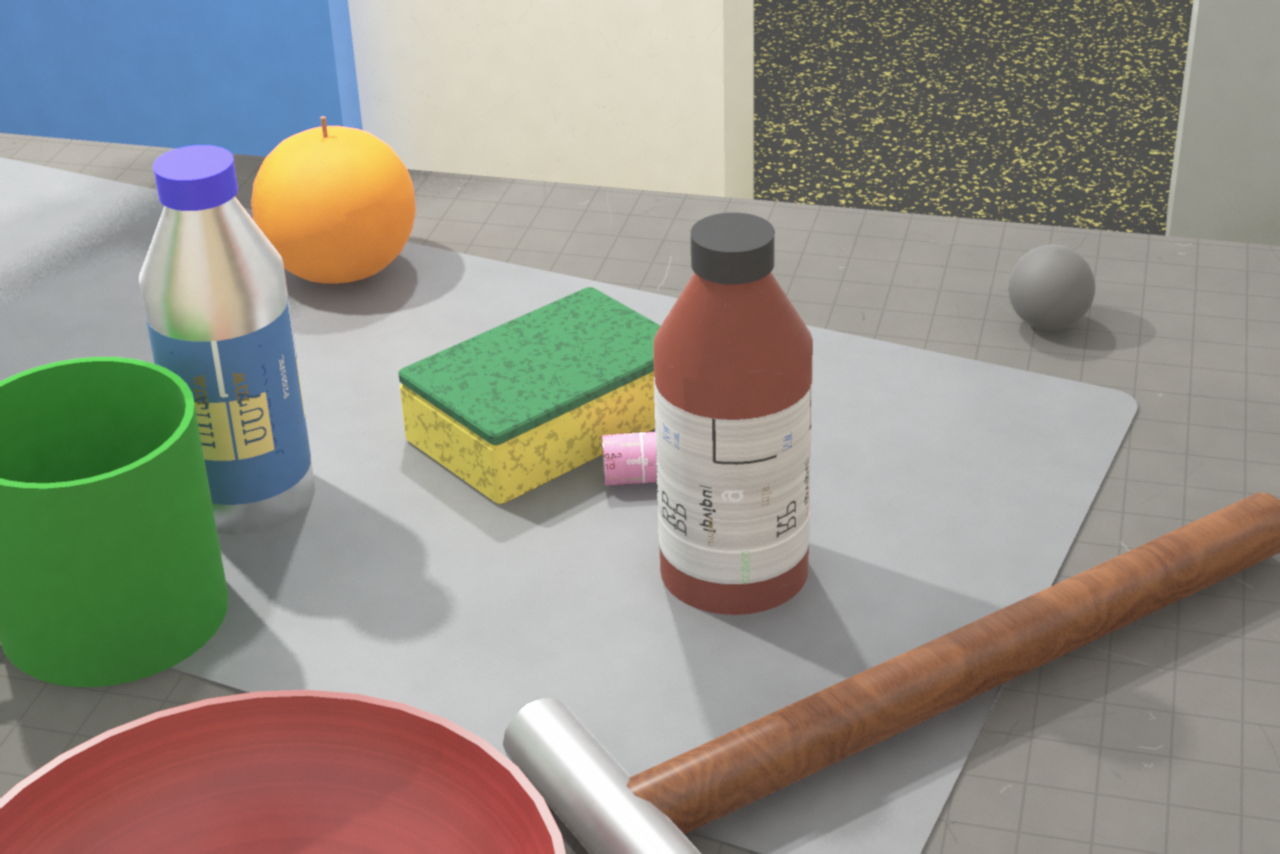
less depth (the bottle @ (733,426) vs the ball @ (1051,287)): bottle
sensor-to-sponge @ (533,393) distance (centimeters): 85.0
point (323,343) range from camera (centimeters): 96.1
point (37,715) distance from viewpoint (centimeters): 74.7
the ball @ (1051,287)–the sponge @ (533,393) distance (centimeters): 25.0
depth at point (224,351) (centimeters): 78.7
